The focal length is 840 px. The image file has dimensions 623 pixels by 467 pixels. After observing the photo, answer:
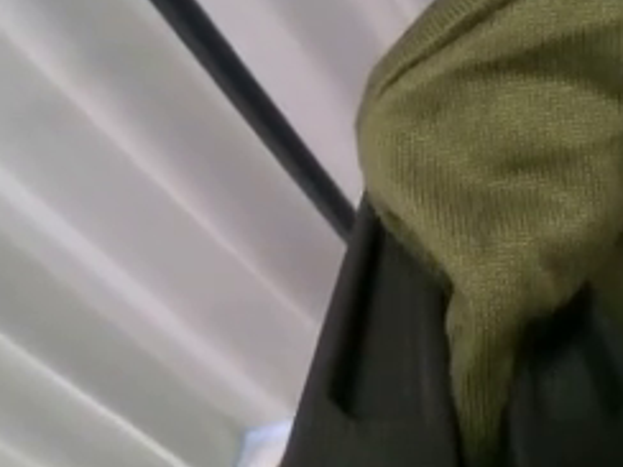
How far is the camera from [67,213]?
3.981 feet

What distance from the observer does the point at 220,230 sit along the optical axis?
4.110 ft

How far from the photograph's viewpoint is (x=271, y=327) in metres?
1.426

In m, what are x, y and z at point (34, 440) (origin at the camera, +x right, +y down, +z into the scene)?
(-0.454, 0.342, 1.424)

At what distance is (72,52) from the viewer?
42.41 inches

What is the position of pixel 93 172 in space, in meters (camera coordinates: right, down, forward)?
(-0.304, -0.087, 1.184)

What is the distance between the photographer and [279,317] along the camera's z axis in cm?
141.5

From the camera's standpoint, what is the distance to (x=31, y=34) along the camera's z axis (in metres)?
1.055

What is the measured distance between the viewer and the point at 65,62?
1.083 metres

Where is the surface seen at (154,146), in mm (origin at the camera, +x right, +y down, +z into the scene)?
(-215, -121, 1162)

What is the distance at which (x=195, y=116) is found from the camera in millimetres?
1182

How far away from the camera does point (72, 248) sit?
1.259 metres
